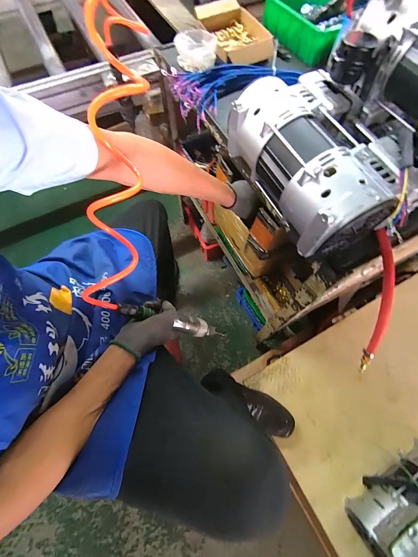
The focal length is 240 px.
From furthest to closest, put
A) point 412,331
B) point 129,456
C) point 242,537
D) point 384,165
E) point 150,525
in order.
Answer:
point 150,525 > point 412,331 > point 384,165 > point 129,456 > point 242,537

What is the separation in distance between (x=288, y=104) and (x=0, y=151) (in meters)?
0.387

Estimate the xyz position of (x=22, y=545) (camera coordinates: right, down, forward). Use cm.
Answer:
(-66.4, 94.9, 85.4)

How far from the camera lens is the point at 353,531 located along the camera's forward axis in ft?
1.901

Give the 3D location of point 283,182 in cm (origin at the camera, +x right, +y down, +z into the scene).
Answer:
(11.6, -15.0, 37.4)

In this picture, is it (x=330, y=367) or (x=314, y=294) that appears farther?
(x=330, y=367)

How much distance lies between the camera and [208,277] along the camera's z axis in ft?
4.042

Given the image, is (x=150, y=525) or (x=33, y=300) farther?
(x=150, y=525)

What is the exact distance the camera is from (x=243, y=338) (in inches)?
43.08

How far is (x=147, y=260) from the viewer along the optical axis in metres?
0.592

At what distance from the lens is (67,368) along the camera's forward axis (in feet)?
1.297

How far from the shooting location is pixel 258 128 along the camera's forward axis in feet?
1.251

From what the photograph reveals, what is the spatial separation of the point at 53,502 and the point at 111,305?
102.2cm

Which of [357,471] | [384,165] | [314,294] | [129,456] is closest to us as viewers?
[129,456]

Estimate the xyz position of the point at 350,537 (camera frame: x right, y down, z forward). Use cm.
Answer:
(33.9, 61.8, 57.4)

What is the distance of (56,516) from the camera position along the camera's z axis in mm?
890

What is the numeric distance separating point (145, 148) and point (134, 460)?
17.53 inches

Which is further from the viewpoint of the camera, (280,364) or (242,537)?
(280,364)

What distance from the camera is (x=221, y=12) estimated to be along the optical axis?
2.161 feet

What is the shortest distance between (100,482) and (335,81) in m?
0.697

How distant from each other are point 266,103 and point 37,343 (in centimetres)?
49.2

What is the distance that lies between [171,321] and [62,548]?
42.28 inches

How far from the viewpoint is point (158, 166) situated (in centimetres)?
40.5
